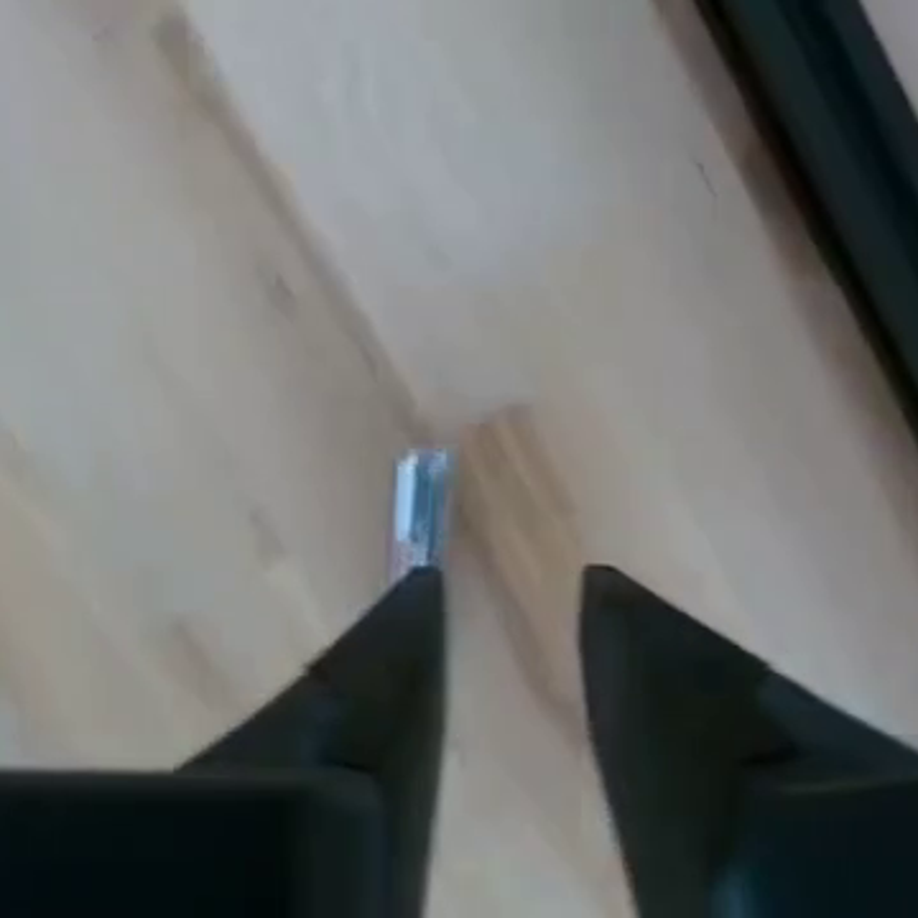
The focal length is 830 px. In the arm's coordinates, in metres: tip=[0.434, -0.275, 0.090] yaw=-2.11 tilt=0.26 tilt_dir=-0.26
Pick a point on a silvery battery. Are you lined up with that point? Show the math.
Silvery battery: at (419, 506)
Where the gripper would land: (500, 507)
Error right in the picture ~ -0.018 m
Error up in the picture ~ 0.000 m
Picture right, in the arm's axes = (cos(yaw), sin(yaw)) = (cos(-2.11), sin(-2.11)) = (-0.513, -0.858)
Picture up, in the arm's axes = (-sin(yaw), cos(yaw)) = (0.858, -0.513)
Move = error right * picture right + error up * picture up = -0.018 * (-0.513, -0.858) + 0.000 * (0.858, -0.513) = (0.009, 0.015) m
Target = tip + move = (0.434, -0.275) + (0.009, 0.015) = (0.443, -0.260) m
Distance to move = sqrt(0.009**2 + 0.015**2) = 0.017 m
Lined up (within 0.02 m)? 0.017 < 0.02, so yes
